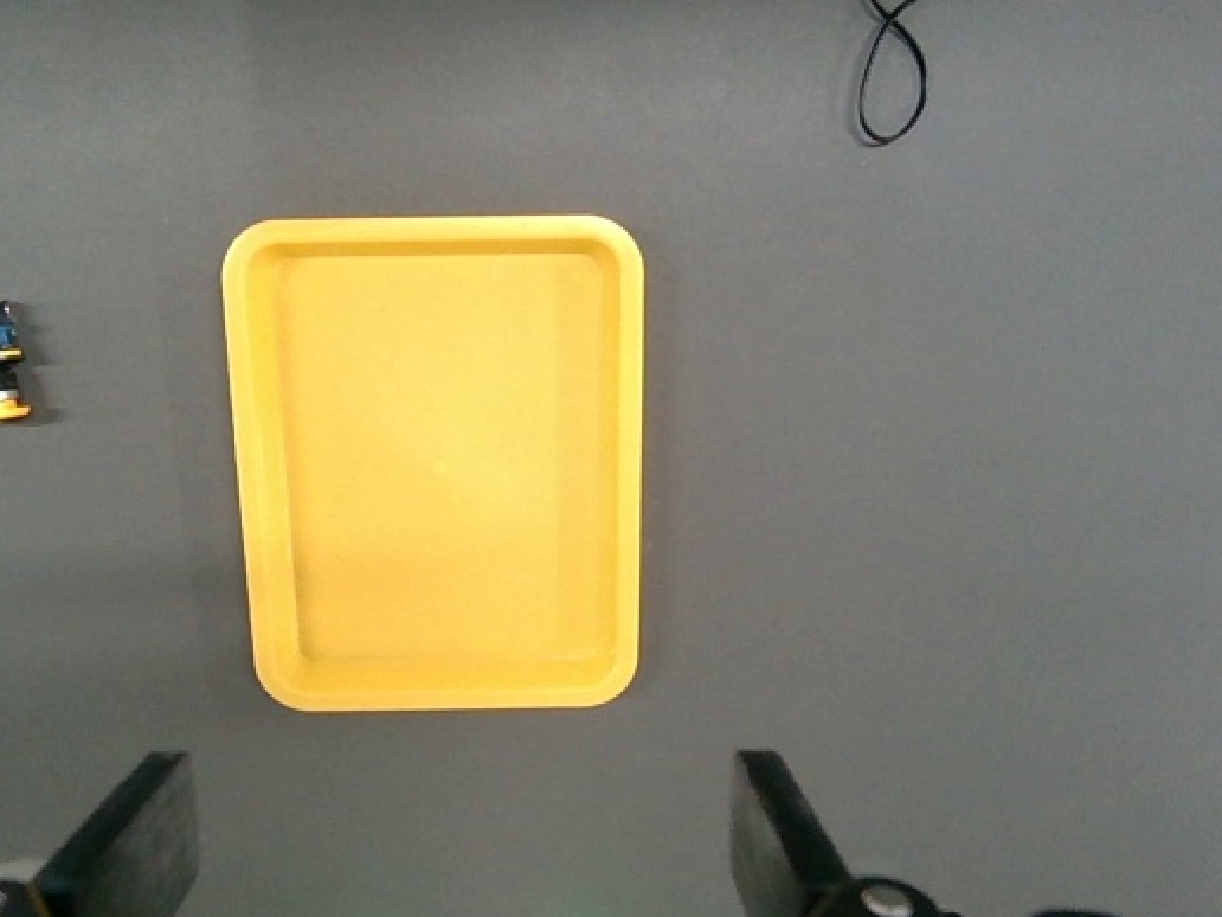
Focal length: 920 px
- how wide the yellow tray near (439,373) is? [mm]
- That'd be about 266 millimetres.
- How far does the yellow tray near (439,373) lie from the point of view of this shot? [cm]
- Maybe 61.8 centimetres.
